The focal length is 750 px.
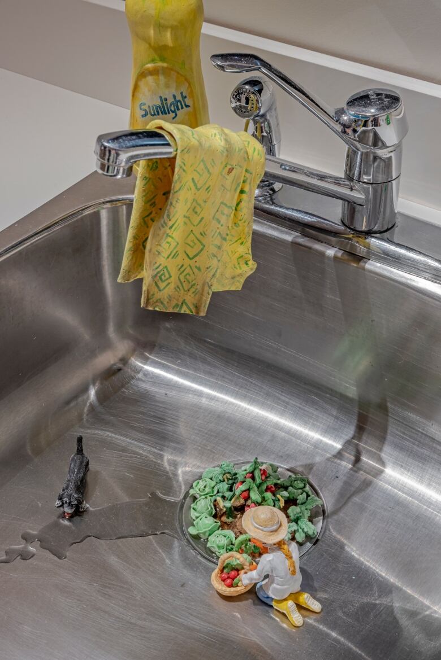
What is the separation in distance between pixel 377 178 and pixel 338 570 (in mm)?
362

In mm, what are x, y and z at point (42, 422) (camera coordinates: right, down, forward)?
(-195, 102, 817)

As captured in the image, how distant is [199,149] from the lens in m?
0.55

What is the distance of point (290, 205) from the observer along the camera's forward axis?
2.55 ft

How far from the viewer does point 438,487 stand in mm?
748

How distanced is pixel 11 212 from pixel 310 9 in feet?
1.27

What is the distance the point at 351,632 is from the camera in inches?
24.9

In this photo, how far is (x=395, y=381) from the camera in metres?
0.77

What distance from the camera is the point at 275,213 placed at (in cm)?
77

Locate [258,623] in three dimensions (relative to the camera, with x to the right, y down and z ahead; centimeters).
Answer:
(3, 25, 64)

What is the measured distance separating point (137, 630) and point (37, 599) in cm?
9

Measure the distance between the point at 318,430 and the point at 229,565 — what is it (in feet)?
0.67

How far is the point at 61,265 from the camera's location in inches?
32.0

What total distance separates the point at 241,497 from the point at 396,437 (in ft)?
0.61

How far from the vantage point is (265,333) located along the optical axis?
0.85 meters

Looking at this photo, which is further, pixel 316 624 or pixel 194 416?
pixel 194 416

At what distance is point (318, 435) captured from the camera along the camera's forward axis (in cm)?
81

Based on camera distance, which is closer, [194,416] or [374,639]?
[374,639]

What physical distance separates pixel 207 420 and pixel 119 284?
0.19 m

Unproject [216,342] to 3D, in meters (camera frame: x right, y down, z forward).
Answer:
(-0.01, 0.02, 0.88)

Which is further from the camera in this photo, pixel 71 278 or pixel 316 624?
pixel 71 278
